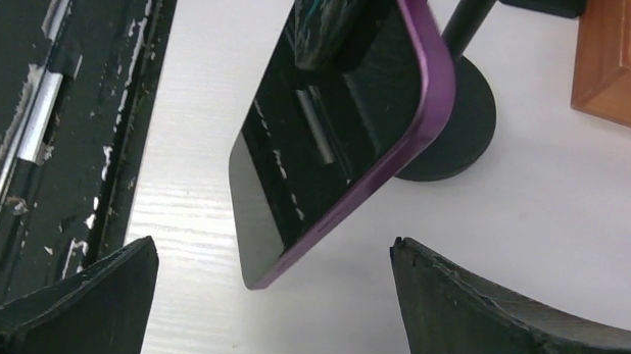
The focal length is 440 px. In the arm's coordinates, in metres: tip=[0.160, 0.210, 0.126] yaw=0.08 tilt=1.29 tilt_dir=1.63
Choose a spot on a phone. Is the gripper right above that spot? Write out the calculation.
Phone: at (342, 121)
Where the gripper would land: (272, 254)
Gap right in the image ≈ 0.014 m
Gap up in the image ≈ 0.018 m
Image right, in the arm's axes = (cos(yaw), sin(yaw)) = (cos(0.08), sin(0.08)) = (0.997, 0.080)
Image up, in the arm's axes = (-sin(yaw), cos(yaw)) = (-0.080, 0.997)
Move = gap right * image right + gap up * image up = 0.014 * (0.997, 0.080) + 0.018 * (-0.080, 0.997) = (0.013, 0.019) m
Goal = tip + move = (0.160, 0.210) + (0.013, 0.019) = (0.173, 0.229) m
Length of the move = sqrt(0.013^2 + 0.019^2) = 0.023 m
Lined up (within 0.02 m)? 0.023 >= 0.02, so no
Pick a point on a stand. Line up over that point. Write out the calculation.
Stand: at (463, 142)
Where the gripper would land: (272, 254)
Gap right in the image ≈ 0.133 m
Gap up in the image ≈ 0.105 m
Image right, in the arm's axes = (cos(yaw), sin(yaw)) = (cos(0.08), sin(0.08)) = (0.997, 0.080)
Image up, in the arm's axes = (-sin(yaw), cos(yaw)) = (-0.080, 0.997)
Move = gap right * image right + gap up * image up = 0.133 * (0.997, 0.080) + 0.105 * (-0.080, 0.997) = (0.124, 0.115) m
Goal = tip + move = (0.160, 0.210) + (0.124, 0.115) = (0.284, 0.325) m
Length of the move = sqrt(0.124^2 + 0.115^2) = 0.169 m
Lined up before moving (within 0.02 m)? 0.169 >= 0.02, so no
